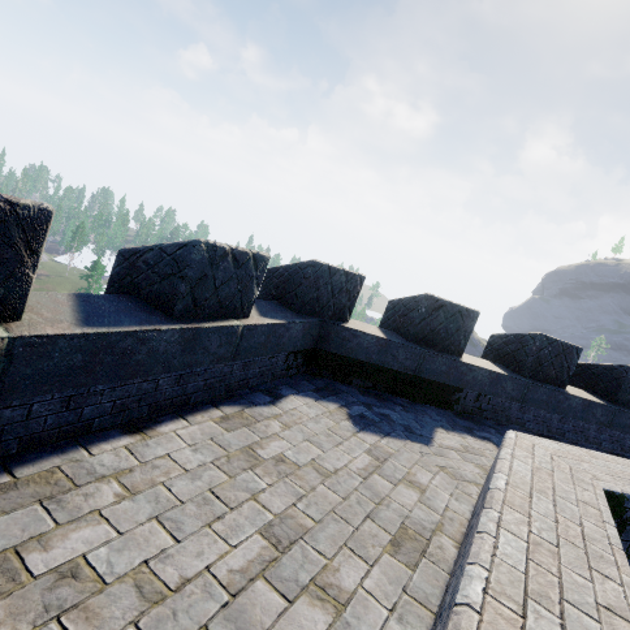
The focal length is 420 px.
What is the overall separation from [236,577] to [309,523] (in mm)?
944

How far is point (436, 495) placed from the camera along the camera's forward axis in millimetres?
5222

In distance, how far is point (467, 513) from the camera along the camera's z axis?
16.7 ft

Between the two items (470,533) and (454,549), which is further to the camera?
(454,549)

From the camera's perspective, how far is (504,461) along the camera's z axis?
413 centimetres

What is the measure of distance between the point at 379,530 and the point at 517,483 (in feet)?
4.49

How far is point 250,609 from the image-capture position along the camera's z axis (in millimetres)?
2936

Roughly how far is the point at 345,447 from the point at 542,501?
249 cm

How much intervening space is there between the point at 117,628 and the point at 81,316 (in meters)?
2.31

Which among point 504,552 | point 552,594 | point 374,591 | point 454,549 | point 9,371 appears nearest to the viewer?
point 552,594

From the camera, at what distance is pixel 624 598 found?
2.69 metres

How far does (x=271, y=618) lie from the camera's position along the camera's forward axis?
2.93 metres

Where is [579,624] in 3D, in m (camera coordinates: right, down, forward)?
(1.38, 1.60, 2.32)

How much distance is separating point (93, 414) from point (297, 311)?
3796 mm

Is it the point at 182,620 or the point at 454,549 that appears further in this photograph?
the point at 454,549

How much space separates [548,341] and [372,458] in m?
5.92

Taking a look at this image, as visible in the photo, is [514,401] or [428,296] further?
[514,401]

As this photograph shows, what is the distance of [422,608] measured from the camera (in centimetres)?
349

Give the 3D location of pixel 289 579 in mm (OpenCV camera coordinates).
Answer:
(-185, 1931, 3275)

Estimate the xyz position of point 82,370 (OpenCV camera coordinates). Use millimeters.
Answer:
(-1959, 450, 3593)

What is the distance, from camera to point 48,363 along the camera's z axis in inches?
130

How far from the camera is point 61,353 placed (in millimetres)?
3358

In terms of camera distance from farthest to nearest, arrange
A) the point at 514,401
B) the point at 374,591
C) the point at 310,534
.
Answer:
the point at 514,401
the point at 310,534
the point at 374,591
